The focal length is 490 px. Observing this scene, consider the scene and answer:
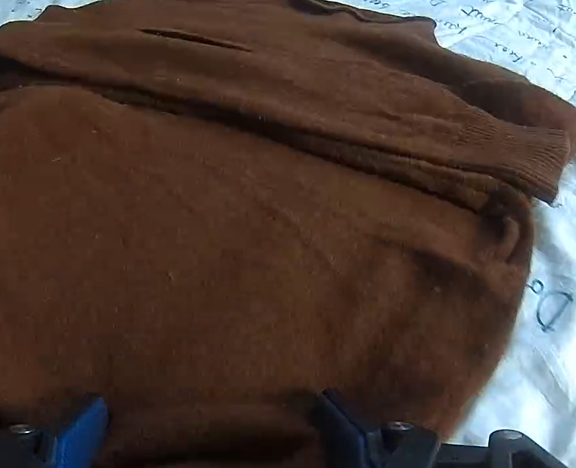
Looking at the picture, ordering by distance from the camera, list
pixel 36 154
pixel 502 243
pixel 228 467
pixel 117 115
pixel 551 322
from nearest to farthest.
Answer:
pixel 228 467 → pixel 551 322 → pixel 502 243 → pixel 36 154 → pixel 117 115

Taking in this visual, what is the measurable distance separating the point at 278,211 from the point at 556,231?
0.135 meters

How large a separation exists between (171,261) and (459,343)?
4.41 inches

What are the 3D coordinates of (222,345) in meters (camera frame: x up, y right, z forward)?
(-0.038, -0.022, 0.163)

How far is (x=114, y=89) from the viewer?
0.286 m

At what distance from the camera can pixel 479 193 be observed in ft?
0.731

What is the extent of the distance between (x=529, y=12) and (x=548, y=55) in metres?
0.115

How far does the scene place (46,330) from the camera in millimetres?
161

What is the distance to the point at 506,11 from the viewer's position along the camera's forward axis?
0.476 meters

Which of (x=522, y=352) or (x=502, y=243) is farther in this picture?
(x=502, y=243)

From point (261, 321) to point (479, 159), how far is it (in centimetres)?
13.9

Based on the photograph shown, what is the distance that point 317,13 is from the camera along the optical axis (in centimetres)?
41.2

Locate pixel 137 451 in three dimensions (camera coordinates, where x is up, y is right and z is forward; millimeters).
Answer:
(-65, -44, 134)

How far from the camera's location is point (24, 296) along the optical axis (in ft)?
0.553

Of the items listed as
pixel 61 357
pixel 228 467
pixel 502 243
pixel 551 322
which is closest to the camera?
pixel 228 467

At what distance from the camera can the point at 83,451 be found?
98 mm

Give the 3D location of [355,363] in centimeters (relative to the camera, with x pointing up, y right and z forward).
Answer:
(-4.3, 2.4, 16.3)

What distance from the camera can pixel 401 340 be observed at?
16.9cm

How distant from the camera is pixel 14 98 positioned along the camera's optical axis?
10.39 inches

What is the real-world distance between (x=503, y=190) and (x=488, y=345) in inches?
3.40

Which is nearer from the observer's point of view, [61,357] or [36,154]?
[61,357]
